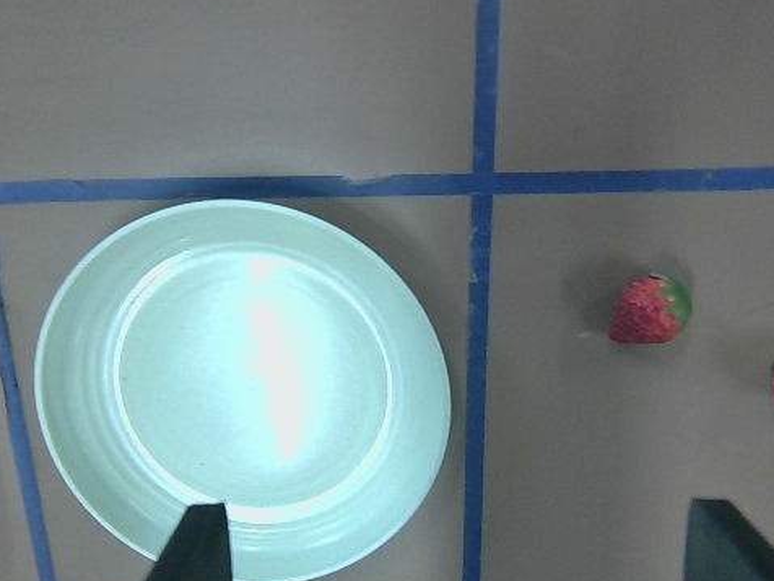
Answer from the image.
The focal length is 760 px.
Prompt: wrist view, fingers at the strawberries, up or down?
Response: up

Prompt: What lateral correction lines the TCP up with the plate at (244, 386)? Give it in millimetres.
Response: left 93 millimetres

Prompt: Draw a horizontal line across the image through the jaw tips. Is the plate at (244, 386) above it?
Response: yes

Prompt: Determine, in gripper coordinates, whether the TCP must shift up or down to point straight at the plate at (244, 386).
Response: down

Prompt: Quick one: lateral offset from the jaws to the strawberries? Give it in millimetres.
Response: right 93 millimetres

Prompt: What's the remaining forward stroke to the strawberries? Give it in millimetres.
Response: 181 millimetres

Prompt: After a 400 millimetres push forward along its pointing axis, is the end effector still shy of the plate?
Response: no

